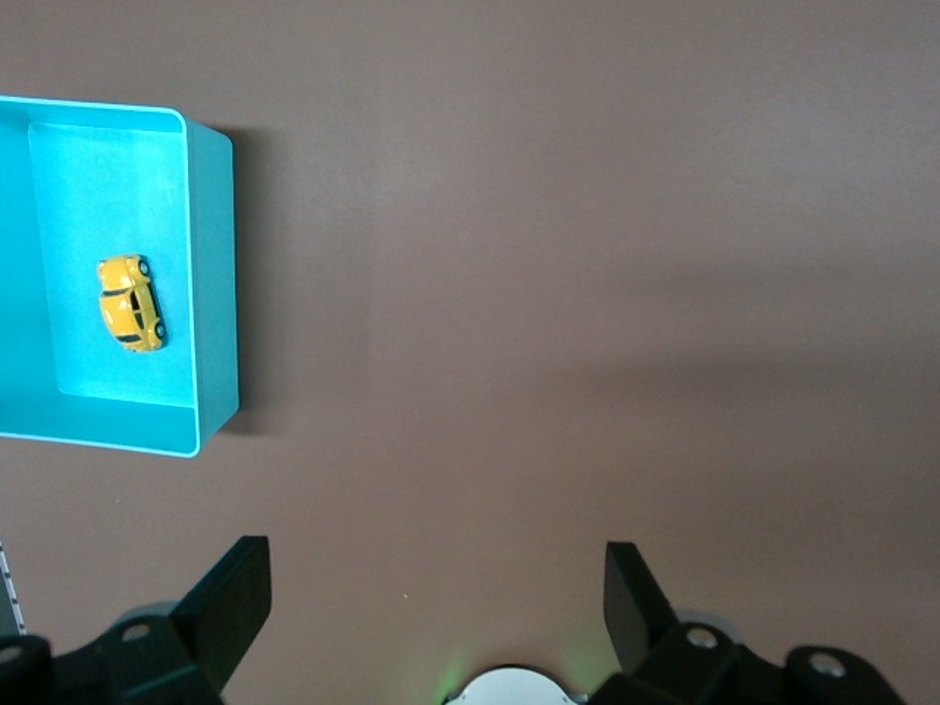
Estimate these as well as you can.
**Question:** Turning the image 90 degrees clockwise, in which half would the car land, top or bottom?
A) bottom
B) top
**Answer:** B

**Question:** Is the bin at pixel <215, 281>'s pixel x-coordinate less than half the image width?
A) yes
B) no
**Answer:** A

**Question:** In normalised coordinates running from -1 at the left edge to +1 at the right edge, is the car's horizontal coordinate positive or negative?
A) positive
B) negative
**Answer:** B

